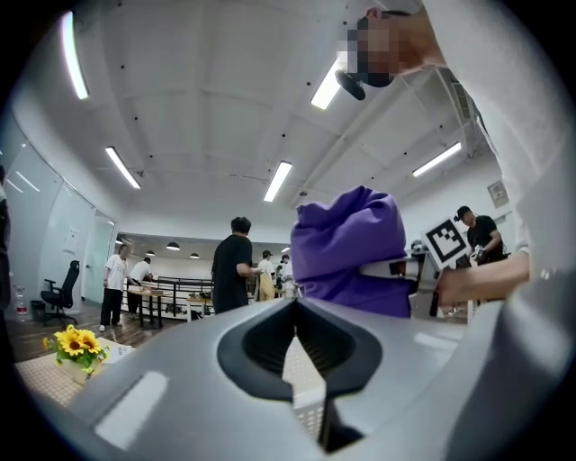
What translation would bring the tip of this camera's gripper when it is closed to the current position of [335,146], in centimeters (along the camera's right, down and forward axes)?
(84.7, -167.2, 220.4)

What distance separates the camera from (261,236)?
3.879 meters

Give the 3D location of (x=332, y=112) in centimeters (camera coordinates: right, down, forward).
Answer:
(70.5, -200.4, 182.2)

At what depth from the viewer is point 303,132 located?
225.0 cm

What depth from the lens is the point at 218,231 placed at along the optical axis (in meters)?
3.421

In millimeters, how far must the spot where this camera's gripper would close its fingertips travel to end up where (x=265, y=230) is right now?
3946

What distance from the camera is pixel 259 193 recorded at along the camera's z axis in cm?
389.9

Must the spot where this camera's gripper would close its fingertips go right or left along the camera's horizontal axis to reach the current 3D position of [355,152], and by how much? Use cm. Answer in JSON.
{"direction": "right", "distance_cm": 137.3}

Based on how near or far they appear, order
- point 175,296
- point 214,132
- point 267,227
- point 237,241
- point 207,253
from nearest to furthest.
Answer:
1. point 237,241
2. point 214,132
3. point 175,296
4. point 267,227
5. point 207,253

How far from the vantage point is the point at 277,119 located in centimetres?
198.8

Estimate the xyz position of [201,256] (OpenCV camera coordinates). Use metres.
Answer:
(-3.701, 1.087, 4.949)

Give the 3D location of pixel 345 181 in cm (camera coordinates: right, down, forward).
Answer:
(146.1, -130.9, 340.5)

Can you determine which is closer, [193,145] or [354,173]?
[193,145]

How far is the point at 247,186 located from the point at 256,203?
643 mm

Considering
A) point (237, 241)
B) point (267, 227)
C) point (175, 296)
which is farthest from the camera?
point (267, 227)

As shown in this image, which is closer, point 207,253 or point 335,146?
point 335,146

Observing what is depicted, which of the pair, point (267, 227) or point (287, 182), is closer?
point (287, 182)

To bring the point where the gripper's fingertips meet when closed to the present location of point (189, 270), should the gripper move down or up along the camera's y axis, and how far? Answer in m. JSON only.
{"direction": "down", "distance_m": 1.609}

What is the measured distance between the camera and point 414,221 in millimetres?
3187

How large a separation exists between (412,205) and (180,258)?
845.6cm

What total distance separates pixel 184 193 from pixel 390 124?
5.226m

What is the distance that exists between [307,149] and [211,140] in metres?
2.000

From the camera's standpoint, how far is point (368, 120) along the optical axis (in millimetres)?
1797

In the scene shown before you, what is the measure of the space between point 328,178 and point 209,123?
2923 millimetres

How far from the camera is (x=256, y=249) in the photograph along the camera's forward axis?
5466 millimetres

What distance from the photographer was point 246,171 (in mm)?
3111

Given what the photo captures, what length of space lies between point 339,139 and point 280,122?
111.8cm
